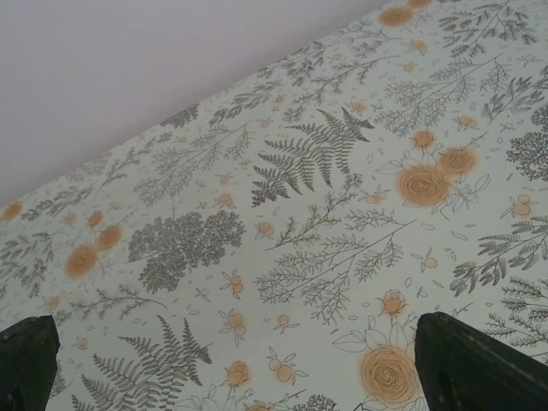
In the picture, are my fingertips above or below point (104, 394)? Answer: above
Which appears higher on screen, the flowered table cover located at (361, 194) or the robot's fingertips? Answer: the flowered table cover located at (361, 194)
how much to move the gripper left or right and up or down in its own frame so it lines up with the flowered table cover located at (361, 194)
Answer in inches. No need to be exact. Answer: right: 5 and down: 3
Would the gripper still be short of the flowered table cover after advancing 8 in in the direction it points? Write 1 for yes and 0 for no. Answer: 1
